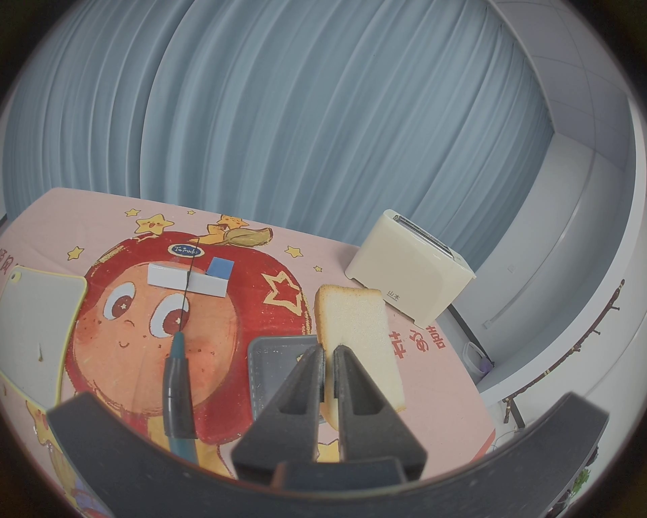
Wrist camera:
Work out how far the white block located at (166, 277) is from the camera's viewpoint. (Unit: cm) 19.0 cm
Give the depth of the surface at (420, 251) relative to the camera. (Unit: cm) 29.9 cm
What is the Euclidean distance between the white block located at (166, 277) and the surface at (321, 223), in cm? 90.4 cm
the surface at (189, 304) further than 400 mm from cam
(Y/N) N
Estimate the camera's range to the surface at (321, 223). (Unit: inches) 40.8 in
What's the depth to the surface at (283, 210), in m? 0.938 m
